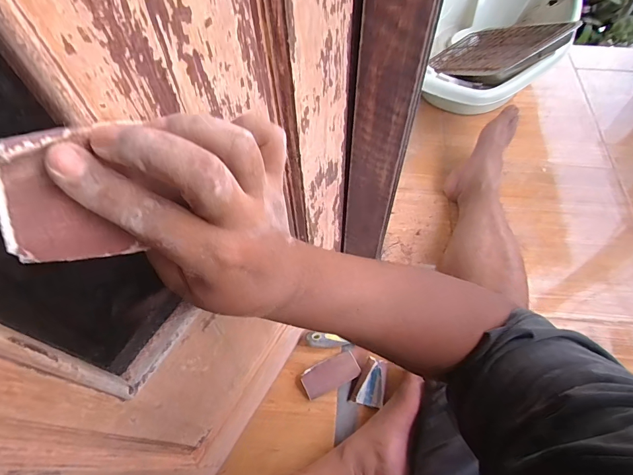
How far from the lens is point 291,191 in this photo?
0.403 m

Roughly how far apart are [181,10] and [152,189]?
0.088 meters

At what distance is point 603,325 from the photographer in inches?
29.85

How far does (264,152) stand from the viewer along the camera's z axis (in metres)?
0.215

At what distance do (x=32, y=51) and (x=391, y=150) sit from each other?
1.285 ft

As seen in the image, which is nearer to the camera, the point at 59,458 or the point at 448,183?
the point at 59,458

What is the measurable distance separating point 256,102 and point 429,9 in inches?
7.22

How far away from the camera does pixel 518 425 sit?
0.805 feet

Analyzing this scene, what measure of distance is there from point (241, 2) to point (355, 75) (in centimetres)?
19.5

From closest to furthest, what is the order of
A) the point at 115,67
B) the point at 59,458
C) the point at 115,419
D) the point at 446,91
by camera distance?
the point at 115,67 < the point at 59,458 < the point at 115,419 < the point at 446,91

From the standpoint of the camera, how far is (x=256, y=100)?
26.9cm

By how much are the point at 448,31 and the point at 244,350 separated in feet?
4.028

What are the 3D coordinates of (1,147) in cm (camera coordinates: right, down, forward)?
(-11.7, -3.3, 14.2)

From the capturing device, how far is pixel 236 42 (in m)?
0.227

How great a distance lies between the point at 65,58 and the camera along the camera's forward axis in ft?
0.487

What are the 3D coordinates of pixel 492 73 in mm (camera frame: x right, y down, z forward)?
(400, -373, 862)

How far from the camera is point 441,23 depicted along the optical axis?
4.158ft

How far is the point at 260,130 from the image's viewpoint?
0.701ft

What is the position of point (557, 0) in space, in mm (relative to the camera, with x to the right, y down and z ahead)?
(640, -627, 1008)

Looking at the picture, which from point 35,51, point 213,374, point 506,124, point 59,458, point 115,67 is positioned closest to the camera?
point 35,51

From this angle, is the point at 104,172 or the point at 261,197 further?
the point at 261,197

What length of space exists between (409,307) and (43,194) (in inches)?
9.83

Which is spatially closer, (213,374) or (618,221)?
(213,374)
